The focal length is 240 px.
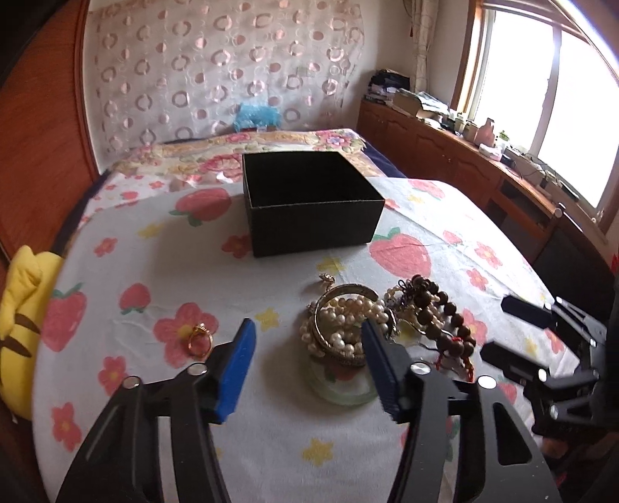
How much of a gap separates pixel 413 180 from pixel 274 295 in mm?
357

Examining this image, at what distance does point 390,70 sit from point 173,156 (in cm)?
191.8

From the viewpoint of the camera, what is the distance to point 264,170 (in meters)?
0.28

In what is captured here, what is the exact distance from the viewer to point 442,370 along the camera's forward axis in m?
0.16

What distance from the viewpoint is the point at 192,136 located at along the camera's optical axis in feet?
5.32

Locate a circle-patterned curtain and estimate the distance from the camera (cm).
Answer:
[217, 74], 131.4 cm

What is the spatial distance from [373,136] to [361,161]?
101.2cm

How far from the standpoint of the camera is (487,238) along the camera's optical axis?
31.0 cm

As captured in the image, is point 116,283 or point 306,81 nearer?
point 116,283

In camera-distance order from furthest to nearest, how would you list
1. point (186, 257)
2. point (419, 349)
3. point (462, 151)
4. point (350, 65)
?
point (350, 65), point (462, 151), point (186, 257), point (419, 349)

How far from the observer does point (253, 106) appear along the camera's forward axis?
1638 mm

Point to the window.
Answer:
[542, 89]

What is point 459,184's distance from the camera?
1208 mm

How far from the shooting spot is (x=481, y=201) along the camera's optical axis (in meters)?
1.08

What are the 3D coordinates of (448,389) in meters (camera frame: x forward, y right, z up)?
(0.061, 0.046, -0.042)

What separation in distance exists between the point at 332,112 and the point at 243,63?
914 millimetres

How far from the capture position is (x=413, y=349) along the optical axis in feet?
0.57

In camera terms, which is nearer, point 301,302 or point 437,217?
point 301,302

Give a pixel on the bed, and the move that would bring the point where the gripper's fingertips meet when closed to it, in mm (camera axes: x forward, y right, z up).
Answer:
[279,141], offset (1044, -164, 698)

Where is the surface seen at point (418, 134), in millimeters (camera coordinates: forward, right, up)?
(1397, 780, 924)
